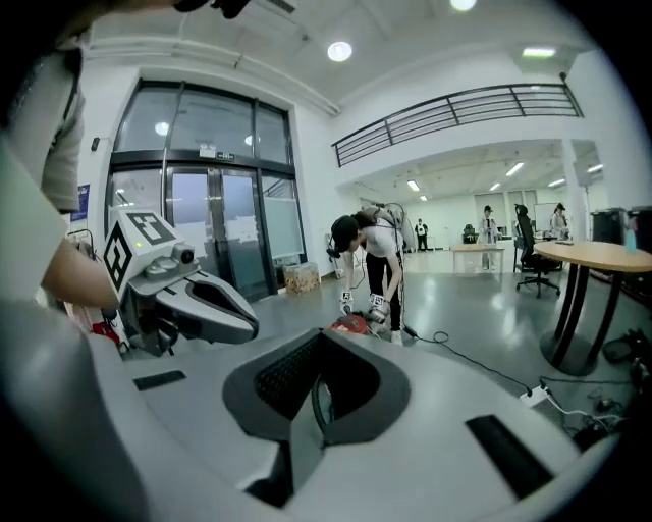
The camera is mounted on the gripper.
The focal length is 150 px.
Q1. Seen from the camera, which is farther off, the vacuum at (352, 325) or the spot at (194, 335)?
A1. The vacuum at (352, 325) is the more distant one.

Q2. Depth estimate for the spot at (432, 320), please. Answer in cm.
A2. That's 133.8 centimeters.

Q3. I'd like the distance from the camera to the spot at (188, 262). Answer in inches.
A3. About 6.0 inches.

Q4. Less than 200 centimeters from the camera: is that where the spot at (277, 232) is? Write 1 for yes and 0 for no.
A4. 0

